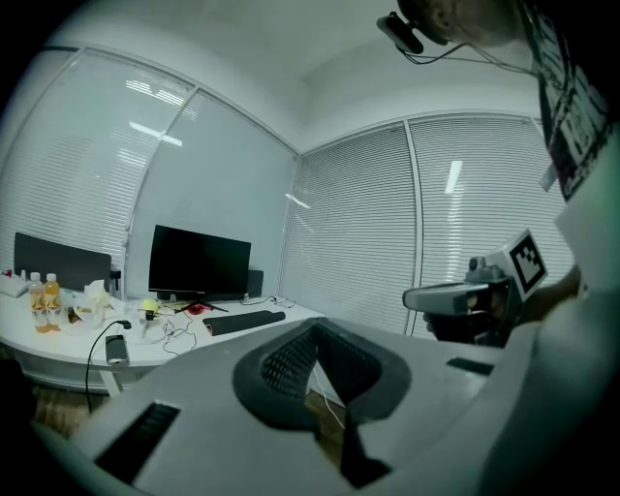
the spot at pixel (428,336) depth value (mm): 679
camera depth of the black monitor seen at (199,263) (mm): 758
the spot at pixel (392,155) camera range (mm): 994
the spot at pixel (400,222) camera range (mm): 913
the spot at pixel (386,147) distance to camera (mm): 1034
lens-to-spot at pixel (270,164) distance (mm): 1360
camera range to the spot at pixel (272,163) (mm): 1381
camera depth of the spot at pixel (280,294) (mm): 1465
